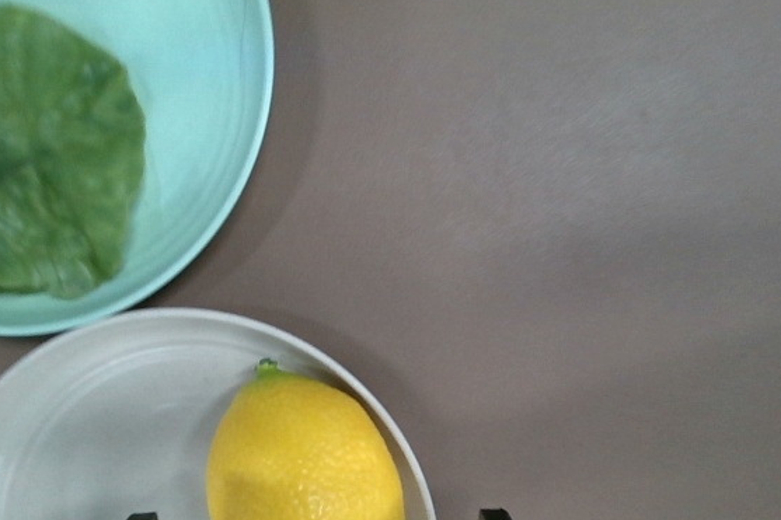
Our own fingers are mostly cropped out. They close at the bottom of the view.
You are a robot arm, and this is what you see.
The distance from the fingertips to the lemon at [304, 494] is 0.9 centimetres.
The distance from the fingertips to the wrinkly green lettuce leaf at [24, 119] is 18.5 centimetres.
